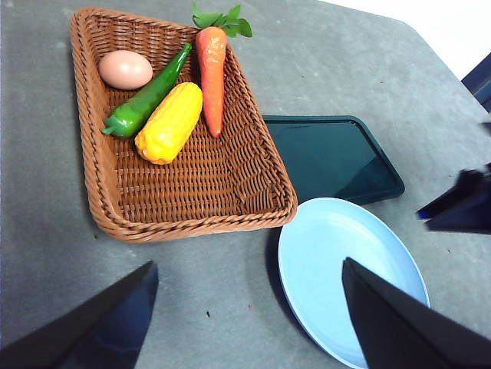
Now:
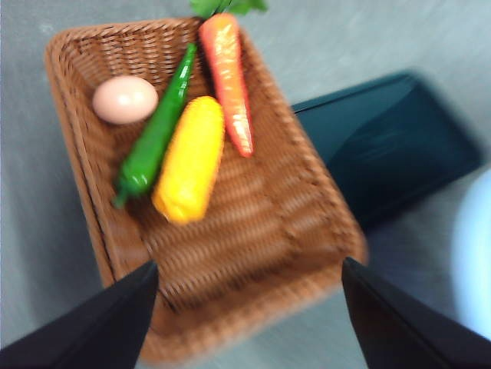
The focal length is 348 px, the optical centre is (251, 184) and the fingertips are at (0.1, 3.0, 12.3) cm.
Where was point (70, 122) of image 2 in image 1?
[83, 68]
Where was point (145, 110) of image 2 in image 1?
[140, 81]
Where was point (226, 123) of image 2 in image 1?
[204, 107]
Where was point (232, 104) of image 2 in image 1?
[211, 94]
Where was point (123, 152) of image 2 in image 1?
[114, 107]
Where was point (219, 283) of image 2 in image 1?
[173, 215]
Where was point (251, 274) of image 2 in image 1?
[202, 216]
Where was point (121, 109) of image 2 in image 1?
[122, 74]
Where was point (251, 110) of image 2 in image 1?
[225, 104]
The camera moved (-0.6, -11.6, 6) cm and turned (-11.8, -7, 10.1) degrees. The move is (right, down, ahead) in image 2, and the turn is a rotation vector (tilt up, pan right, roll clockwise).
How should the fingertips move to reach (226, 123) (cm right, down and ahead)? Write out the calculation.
In image 1: (204, 107)
Lens distortion: small
Corrected for the turn = (204, 107) rotated by (11.8, 7, -10.1) degrees = (225, 35)
Shift in y = 35 - 123 = -88 px
Pixels from centre = 35 - 184 = -149 px
Depth = (focal length · move down - pixels from centre · move ahead) / shift = (348 · (-11.6) - (-149) · 6) / (-88) = (-4036.8 - (-894)) / (-88) = -3142.8 / (-88) = 35.7 cm
Right of the camera = (x - centre x) · depth / focal length = (226 - 251) · 35.7 / 348 = -2.6 cm
Down from the camera = (y - centre y) · depth / focal length = (123 - 184) · 35.7 / 348 = -6.3 cm
Offset = (right, down, depth) - fingertips = (-2.6, -6.3, 35.7) - (0.1, 3.0, 12.3) = (-2.7, -9.3, 23.4) cm
Would the fingertips close on that exact spot? no
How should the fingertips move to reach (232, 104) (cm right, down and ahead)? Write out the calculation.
In image 1: (211, 94)
Lens distortion: small
Corrected for the turn = (211, 94) rotated by (11.8, 7, -10.1) degrees = (229, 19)
Shift in y = 19 - 104 = -85 px
Pixels from centre = 19 - 184 = -165 px
Depth = (focal length · move down - pixels from centre · move ahead) / shift = (348 · (-11.6) - (-165) · 6) / (-85) = (-4036.8 - (-990)) / (-85) = -3046.8 / (-85) = 35.8 cm
Right of the camera = (x - centre x) · depth / focal length = (232 - 251) · 35.8 / 348 = -2.0 cm
Down from the camera = (y - centre y) · depth / focal length = (104 - 184) · 35.8 / 348 = -8.2 cm
Offset = (right, down, depth) - fingertips = (-2.0, -8.2, 35.8) - (0.1, 3.0, 12.3) = (-2.1, -11.2, 23.5) cm
Would the fingertips close on that exact spot? no
